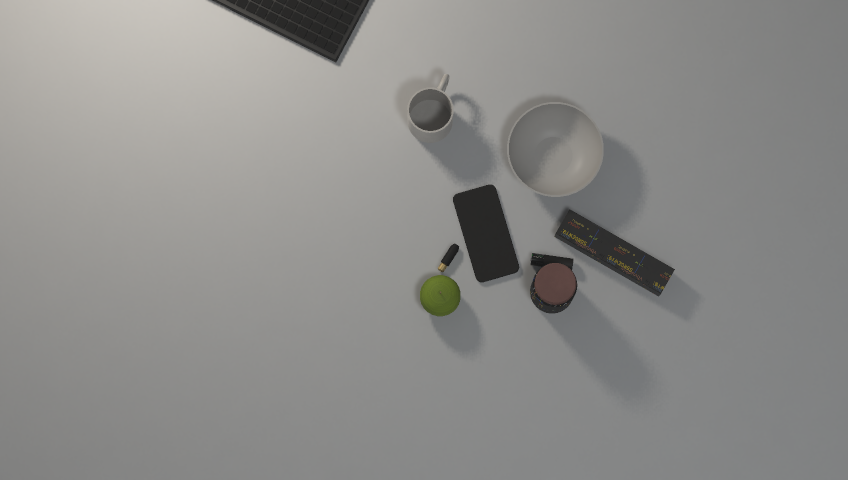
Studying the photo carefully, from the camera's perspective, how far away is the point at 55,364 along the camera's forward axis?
376.2 cm

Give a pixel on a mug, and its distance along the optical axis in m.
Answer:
(430, 113), 3.827 m

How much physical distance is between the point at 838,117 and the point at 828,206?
15.5cm

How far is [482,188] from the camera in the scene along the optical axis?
3.803m

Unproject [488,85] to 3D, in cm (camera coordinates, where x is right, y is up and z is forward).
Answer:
(11.0, 26.2, 384.0)

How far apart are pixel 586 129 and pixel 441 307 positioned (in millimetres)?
391

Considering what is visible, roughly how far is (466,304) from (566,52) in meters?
0.465

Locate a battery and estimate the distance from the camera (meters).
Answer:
[548, 259], 3.772 meters

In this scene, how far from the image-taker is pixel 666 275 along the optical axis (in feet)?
12.314

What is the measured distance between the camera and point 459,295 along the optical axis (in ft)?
12.264

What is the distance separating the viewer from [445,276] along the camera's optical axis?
3.743 m

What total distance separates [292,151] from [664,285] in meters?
0.664

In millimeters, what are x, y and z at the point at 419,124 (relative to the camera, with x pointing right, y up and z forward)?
(-8, 195, 3824)

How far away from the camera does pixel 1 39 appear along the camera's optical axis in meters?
3.849

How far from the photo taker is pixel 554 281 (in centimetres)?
367.7

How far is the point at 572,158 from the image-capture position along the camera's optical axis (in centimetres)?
381.6
